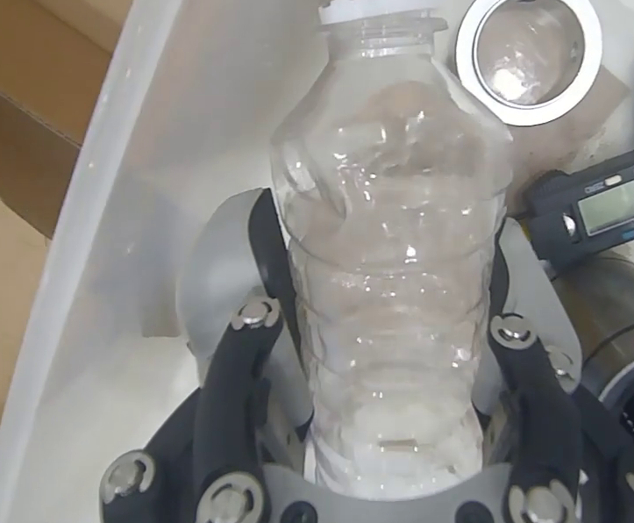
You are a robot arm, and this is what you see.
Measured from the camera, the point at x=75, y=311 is 10.6 centimetres away.
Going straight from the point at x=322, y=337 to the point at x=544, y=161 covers 11.3 centimetres.
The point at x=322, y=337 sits 10.8 centimetres from the camera.
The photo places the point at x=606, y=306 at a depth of 11.9 centimetres.
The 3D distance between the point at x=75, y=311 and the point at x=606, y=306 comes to 14.5 centimetres.
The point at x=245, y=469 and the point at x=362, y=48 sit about 8.8 centimetres from each other.
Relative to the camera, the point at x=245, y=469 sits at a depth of 7.2 centimetres.
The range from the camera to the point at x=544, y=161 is 15.1 centimetres.
